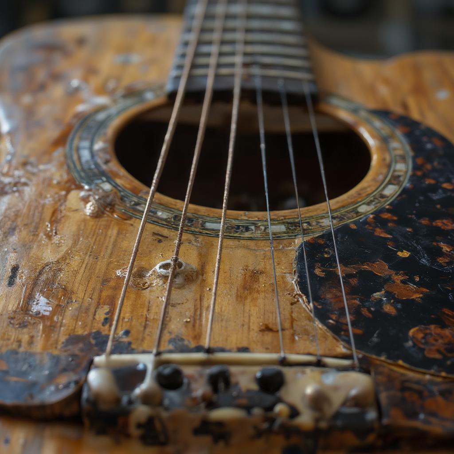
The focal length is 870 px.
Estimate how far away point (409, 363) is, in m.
0.229
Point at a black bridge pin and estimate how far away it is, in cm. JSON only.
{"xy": [269, 379], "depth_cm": 21.6}
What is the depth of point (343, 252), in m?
0.262
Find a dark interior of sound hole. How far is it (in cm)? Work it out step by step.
Position in the image: (246, 162)
Edge pixels: (117, 152), (367, 169)
Size in the image = √((367 - 117)² + (169 - 152)²) = 251 px
True size ≈ 10.9 cm
Distance = focal length · true size / size in the image = 870 · 10.9 / 251 = 37.8 cm
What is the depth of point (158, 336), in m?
0.228
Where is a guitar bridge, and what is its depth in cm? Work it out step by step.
Position in the image: (229, 400)
Edge pixels: (84, 395), (375, 404)
Size in the image = √((375 - 84)² + (404 - 395)²) = 291 px
True size ≈ 7.2 cm
Distance = focal length · true size / size in the image = 870 · 7.2 / 291 = 21.5 cm
